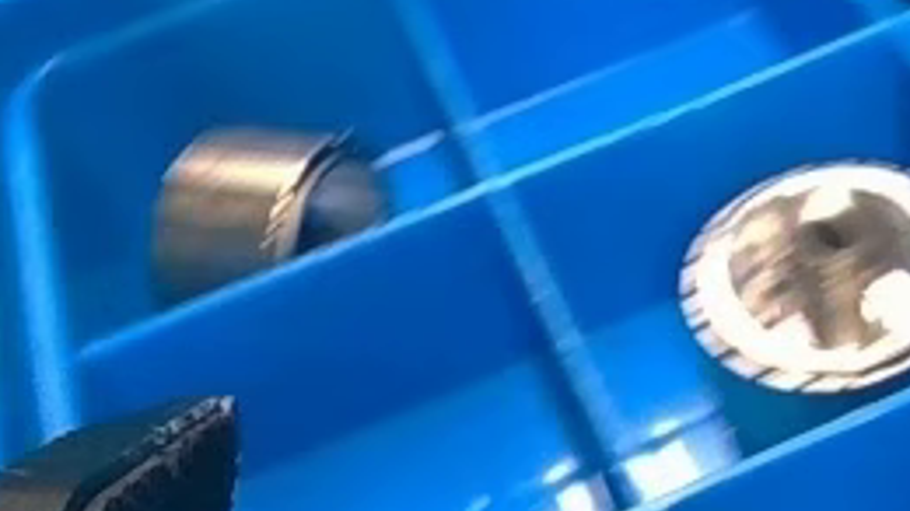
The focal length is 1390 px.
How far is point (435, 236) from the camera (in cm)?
17.6
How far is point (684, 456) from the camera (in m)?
0.186
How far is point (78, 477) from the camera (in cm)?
8.2
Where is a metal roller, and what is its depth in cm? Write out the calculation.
Location: (257, 197)
Endpoints: (156, 231), (358, 154)
Size in the image = √((358 - 156)² + (231 - 154)²) = 216 px
Real size ≈ 2.9 cm
Depth = focal length · real size / size in the image = 1390 · 2.9 / 216 = 18.7 cm
